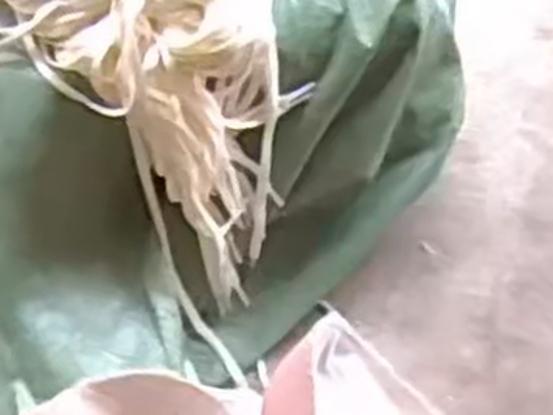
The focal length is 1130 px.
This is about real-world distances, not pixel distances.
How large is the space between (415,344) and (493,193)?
0.633ft

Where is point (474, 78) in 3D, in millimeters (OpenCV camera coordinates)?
(209, -139, 1254)

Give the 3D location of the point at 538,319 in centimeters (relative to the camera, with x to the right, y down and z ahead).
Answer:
(23.7, 10.2, 109.4)

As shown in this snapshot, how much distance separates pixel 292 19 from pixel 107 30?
0.157 meters

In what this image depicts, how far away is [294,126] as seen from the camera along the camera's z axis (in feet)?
3.102

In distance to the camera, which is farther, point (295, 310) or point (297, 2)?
point (295, 310)

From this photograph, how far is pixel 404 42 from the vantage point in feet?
3.061

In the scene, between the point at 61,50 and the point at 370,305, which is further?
the point at 370,305

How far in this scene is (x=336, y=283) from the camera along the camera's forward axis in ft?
3.469

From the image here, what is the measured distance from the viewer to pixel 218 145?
0.896 meters

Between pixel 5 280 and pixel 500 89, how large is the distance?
0.599 meters

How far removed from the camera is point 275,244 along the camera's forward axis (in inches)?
39.63

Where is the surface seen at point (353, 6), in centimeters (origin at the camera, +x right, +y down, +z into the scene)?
(6.0, -16.0, 91.3)

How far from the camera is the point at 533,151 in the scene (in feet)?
3.946

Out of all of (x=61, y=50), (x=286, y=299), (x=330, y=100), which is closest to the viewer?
(x=61, y=50)

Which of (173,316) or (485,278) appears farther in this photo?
(485,278)

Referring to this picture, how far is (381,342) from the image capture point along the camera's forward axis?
40.99 inches

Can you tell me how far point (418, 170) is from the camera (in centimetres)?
104.8

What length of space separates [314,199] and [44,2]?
29.7cm

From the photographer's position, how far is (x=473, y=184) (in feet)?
3.810

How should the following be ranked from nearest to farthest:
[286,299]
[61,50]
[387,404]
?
[387,404]
[61,50]
[286,299]

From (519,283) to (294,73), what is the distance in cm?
33.0

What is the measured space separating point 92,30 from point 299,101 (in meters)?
0.189
